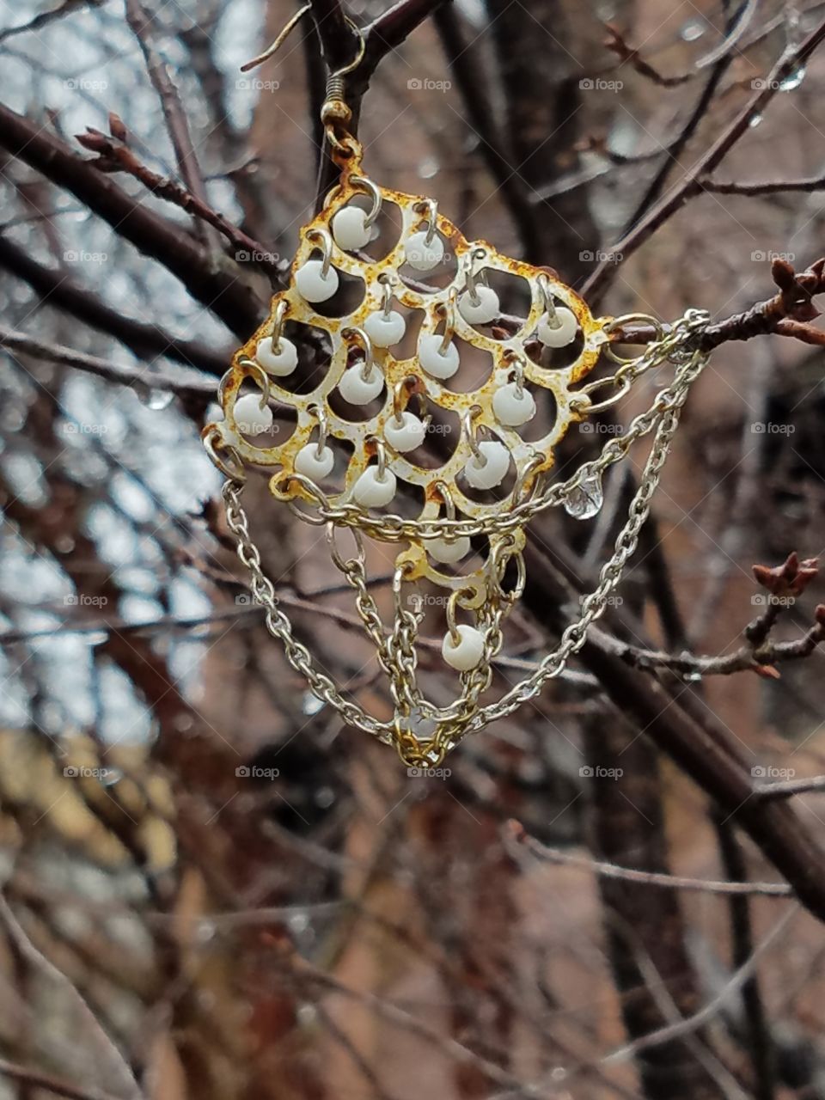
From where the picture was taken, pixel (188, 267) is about 6.7 inches away.
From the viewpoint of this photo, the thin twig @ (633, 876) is 7.9 inches away.
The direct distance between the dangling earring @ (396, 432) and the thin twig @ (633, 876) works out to 3.2 inches.
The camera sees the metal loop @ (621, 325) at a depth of 5.9 inches.
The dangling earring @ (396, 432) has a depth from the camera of 5.9 inches.
